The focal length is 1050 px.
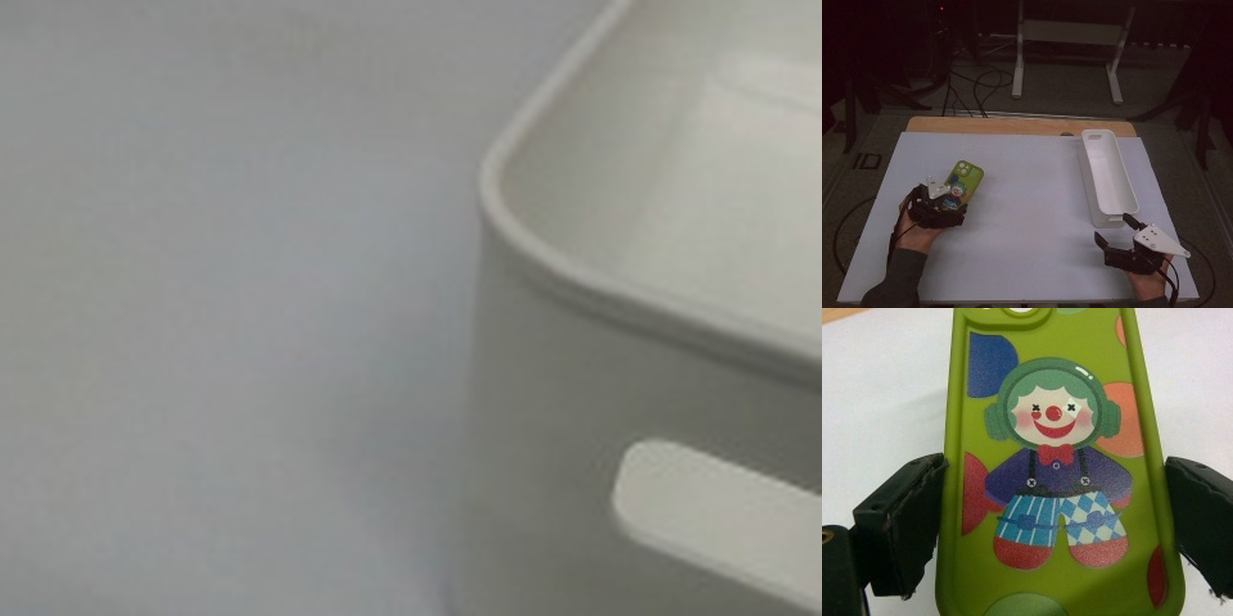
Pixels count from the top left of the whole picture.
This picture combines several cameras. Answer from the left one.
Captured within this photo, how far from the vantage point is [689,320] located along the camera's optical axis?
0.391 ft

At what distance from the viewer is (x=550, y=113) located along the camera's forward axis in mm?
156

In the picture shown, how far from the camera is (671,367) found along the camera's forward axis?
0.124 meters

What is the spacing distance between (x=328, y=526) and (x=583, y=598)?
0.066 metres

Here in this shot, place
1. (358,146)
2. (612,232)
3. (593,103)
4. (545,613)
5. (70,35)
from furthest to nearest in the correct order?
1. (70,35)
2. (358,146)
3. (612,232)
4. (593,103)
5. (545,613)

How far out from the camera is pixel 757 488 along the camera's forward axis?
0.229 meters

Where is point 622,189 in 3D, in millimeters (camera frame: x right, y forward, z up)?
(53, 274, 31)

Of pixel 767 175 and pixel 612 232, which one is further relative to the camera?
pixel 767 175

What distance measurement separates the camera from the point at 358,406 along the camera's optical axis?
23.6cm

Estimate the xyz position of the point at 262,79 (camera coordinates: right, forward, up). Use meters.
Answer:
(-0.051, 0.348, 0.078)

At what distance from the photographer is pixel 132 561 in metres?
0.200

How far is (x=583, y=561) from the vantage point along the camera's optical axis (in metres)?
0.154

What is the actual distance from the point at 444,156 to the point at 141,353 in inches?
4.73

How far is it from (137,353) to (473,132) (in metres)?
0.139

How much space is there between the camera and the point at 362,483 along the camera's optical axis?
0.220 meters

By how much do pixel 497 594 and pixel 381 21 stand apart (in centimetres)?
26.8

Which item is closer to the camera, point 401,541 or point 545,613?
point 545,613
